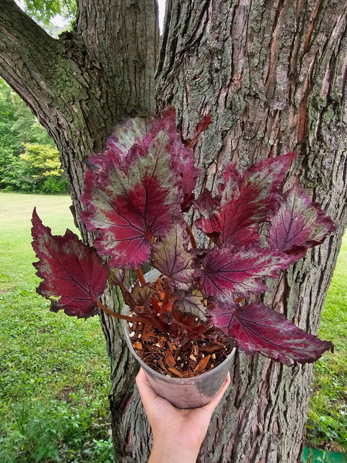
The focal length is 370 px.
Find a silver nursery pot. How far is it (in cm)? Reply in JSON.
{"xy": [181, 385], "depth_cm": 47.1}
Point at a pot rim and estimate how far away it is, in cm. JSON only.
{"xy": [154, 372], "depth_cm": 46.6}
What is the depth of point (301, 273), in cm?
63.1
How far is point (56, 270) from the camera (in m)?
0.380
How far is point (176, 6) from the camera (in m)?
0.602
